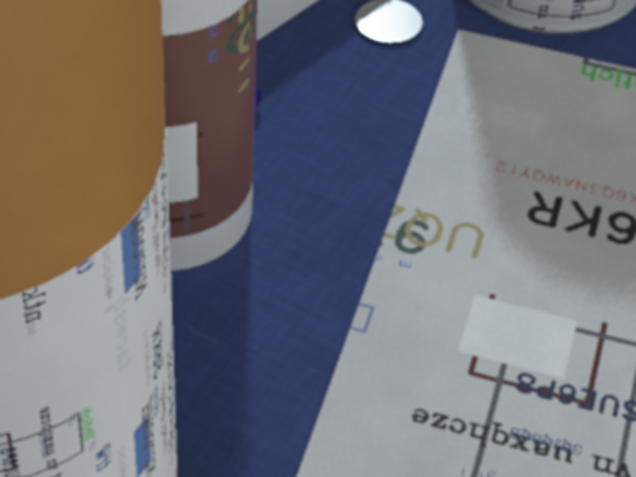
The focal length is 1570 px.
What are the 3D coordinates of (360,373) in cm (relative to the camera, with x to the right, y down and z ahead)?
(1.3, 4.0, 46.3)

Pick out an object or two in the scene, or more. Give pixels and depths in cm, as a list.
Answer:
- coin [389, 22]: 56.9 cm

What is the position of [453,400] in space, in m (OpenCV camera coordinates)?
(0.040, 0.047, 0.458)

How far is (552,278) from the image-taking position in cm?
49.2

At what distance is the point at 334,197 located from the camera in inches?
20.14

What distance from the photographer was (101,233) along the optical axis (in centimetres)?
28.2

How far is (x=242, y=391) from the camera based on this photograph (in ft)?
1.499

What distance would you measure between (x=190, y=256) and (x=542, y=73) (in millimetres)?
154

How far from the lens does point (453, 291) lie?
1.596ft

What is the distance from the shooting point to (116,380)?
31.6cm

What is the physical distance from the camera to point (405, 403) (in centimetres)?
45.7

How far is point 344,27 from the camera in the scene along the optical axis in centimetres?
56.9
